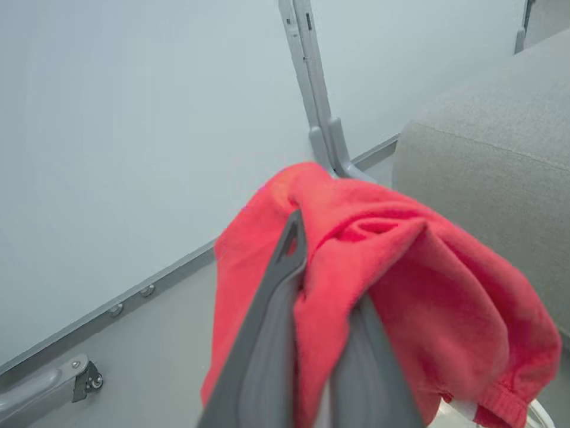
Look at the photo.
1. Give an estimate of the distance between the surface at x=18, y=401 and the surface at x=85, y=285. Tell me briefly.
Looks like 23.8 centimeters.
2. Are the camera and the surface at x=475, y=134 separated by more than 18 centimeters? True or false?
True.
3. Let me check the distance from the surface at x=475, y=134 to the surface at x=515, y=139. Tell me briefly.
5.4 centimeters or so.
